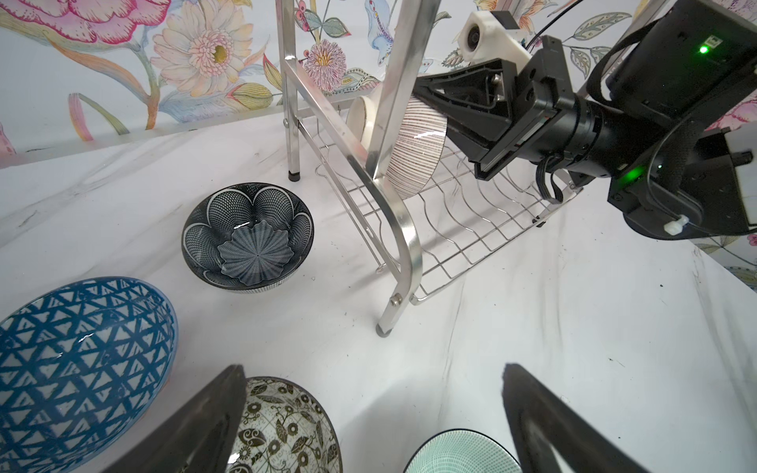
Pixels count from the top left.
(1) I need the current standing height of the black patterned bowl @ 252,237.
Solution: 0.054 meters
